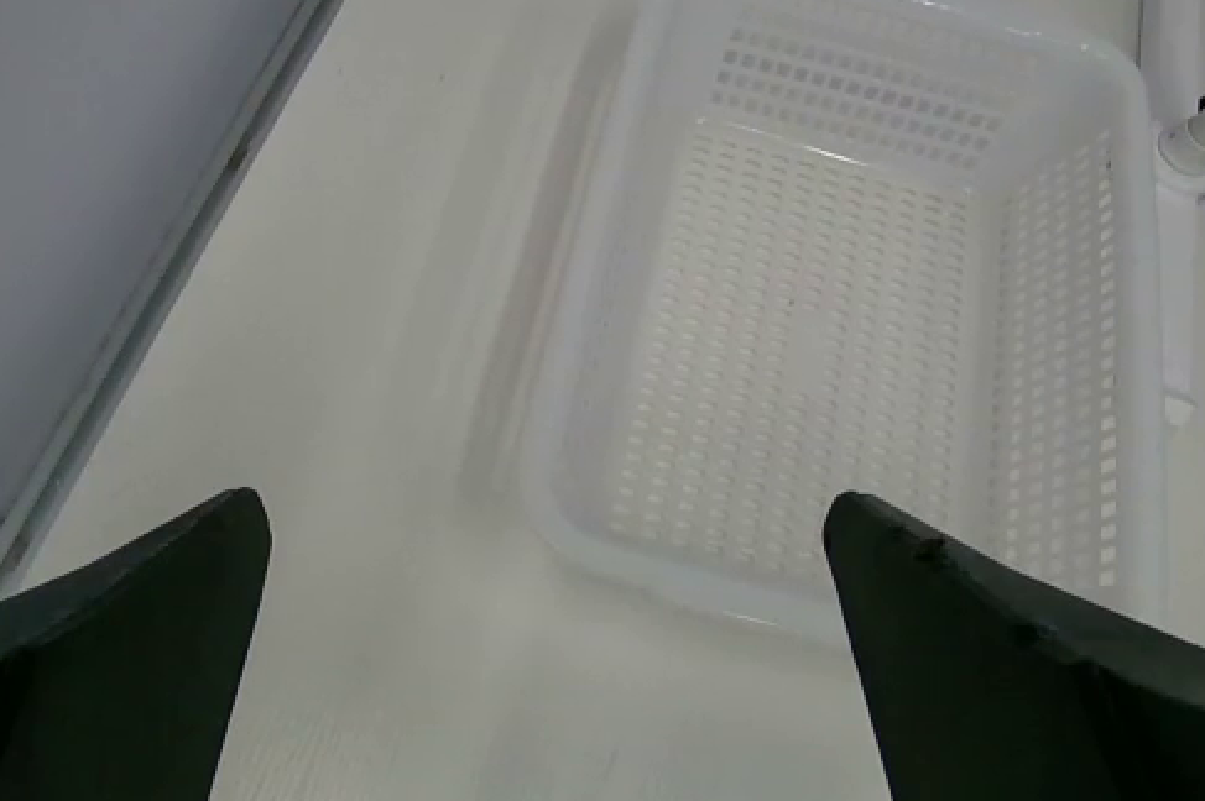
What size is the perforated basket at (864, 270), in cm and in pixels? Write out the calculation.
True span ~ 26.5 cm
Opposite edges: (574, 241), (1158, 383)
Apparent span = sqrt((1158 - 574)**2 + (383 - 241)**2) = 601 px
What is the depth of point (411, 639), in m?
0.45
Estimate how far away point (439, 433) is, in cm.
49.0
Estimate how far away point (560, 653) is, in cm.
45.2
